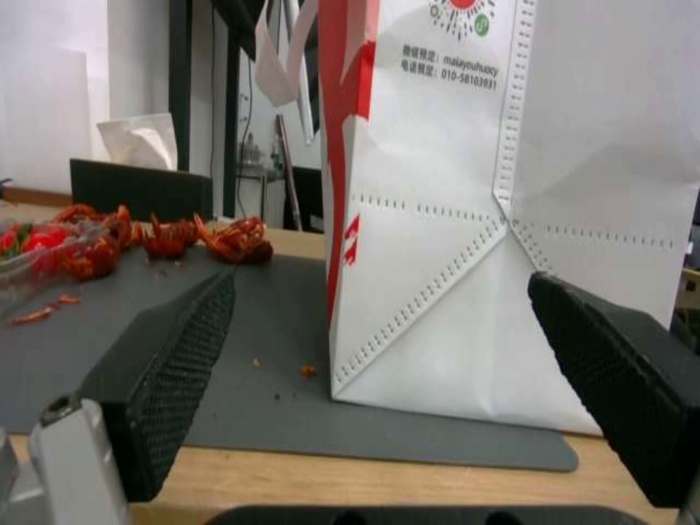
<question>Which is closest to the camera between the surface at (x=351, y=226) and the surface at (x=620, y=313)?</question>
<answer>surface at (x=620, y=313)</answer>
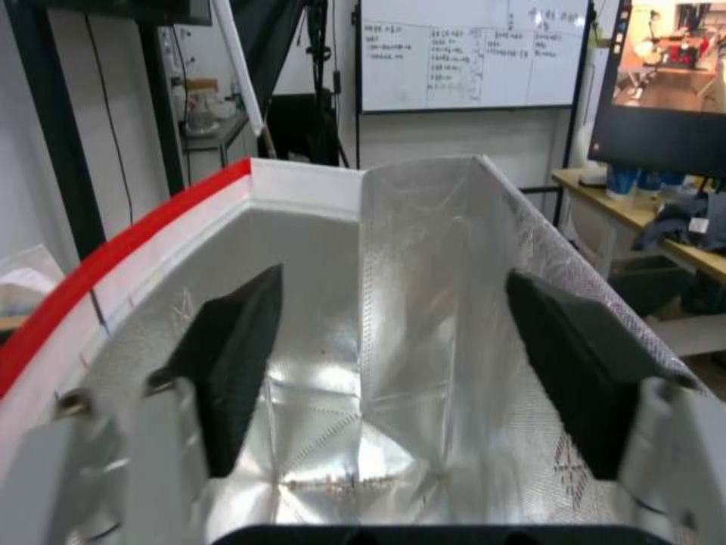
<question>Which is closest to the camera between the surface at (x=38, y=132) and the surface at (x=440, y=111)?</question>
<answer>surface at (x=38, y=132)</answer>
